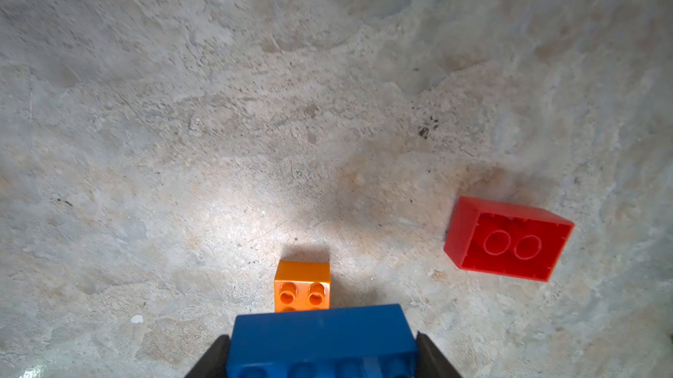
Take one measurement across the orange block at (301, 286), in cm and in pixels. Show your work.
Physical size ≈ 3.2 cm
Edges: (274, 286), (330, 286)
Size in the image = 330 - 274 = 56 px
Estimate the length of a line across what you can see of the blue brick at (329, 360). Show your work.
Physical size ≈ 5.8 cm
Edges: (227, 360), (415, 360)
Size in the image = 415 - 227 = 188 px
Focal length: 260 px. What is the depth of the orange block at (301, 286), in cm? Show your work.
Depth = focal length × physical size / size in the image = 260 × 3.2 / 56 = 14.9 cm
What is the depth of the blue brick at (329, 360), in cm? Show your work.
Depth = focal length × physical size / size in the image = 260 × 5.8 / 188 = 8.0 cm
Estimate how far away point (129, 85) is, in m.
0.142
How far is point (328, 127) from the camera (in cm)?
14.6
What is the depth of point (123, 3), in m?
0.131
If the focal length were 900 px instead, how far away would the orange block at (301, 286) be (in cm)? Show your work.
Depth = focal length × physical size / size in the image = 900 × 3.2 / 56 = 51.4 cm
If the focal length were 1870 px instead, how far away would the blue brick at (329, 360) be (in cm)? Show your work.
Depth = focal length × physical size / size in the image = 1870 × 5.8 / 188 = 57.7 cm
